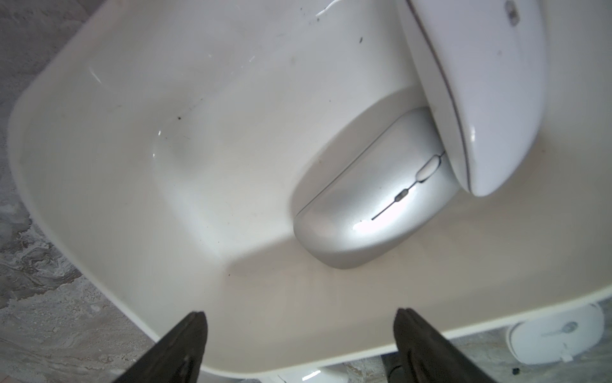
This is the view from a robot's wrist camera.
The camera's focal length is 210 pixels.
how much do i slide the jaws over and up or down so they're lined up on the white mouse seen at (480,83) In the wrist camera view, aligning the jaws with the white mouse seen at (480,83) takes a move of 75 mm to the right and 87 mm up.
Which direction along each gripper axis, and how far, to get the fingertips on the silver mouse seen at (370,205)? The hand-frame displacement from the fingertips to the silver mouse seen at (370,205) is 44 mm to the right, 22 mm up and 56 mm forward.
Would the hand remain short of the white mouse seen at (480,83) following a 50 mm forward move along its axis? True or false? false
